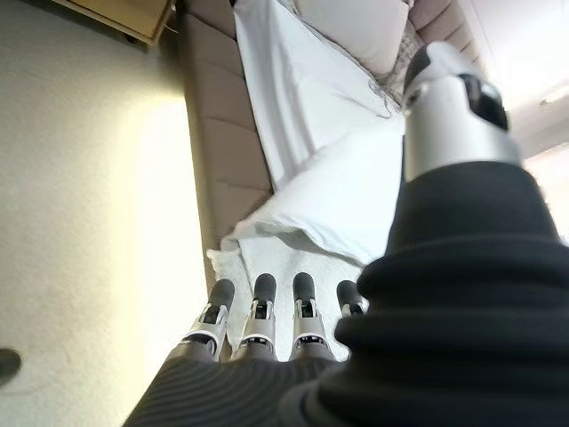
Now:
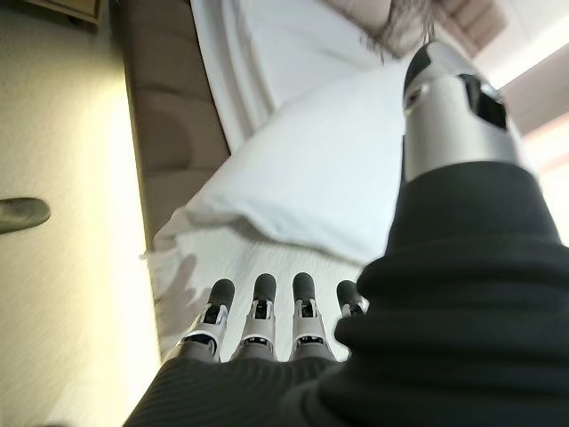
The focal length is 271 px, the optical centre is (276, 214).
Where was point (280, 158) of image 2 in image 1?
[326, 190]
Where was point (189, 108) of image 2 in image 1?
[238, 134]
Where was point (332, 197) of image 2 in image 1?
[363, 223]
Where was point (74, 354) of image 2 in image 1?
[136, 330]
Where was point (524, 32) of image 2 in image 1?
[498, 85]
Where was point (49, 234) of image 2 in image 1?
[116, 228]
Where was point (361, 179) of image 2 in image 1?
[382, 210]
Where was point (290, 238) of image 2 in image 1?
[333, 250]
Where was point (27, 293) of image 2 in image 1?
[100, 276]
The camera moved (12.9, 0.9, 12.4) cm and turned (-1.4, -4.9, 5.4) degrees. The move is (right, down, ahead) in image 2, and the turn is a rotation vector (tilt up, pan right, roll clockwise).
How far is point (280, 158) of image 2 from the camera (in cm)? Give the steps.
In image 1: (326, 190)
Lens distortion: small
With the camera's turn undone = (326, 190) rotated by (1.4, 4.9, -5.4) degrees = (348, 177)
Parallax in x = 348 - 280 = 68 px
Pixels from centre = 348 - 276 = 72 px
Depth = (focal length * move right - pixels from centre * move ahead) / parallax = (271 * 12.9 - 72 * 12.4) / 68 = (3495.9 - 892.8) / 68 = 2603.1 / 68 = 38.3 cm
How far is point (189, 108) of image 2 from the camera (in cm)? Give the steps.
In image 1: (238, 134)
Lens distortion: small
With the camera's turn undone = (238, 134) rotated by (1.4, 4.9, -5.4) degrees = (254, 130)
Parallax in x = 254 - 189 = 65 px
Pixels from centre = 254 - 276 = -22 px
Depth = (focal length * move right - pixels from centre * move ahead) / parallax = (271 * 12.9 - (-22) * 12.4) / 65 = (3495.9 - (-272.8)) / 65 = 3768.7 / 65 = 58.0 cm
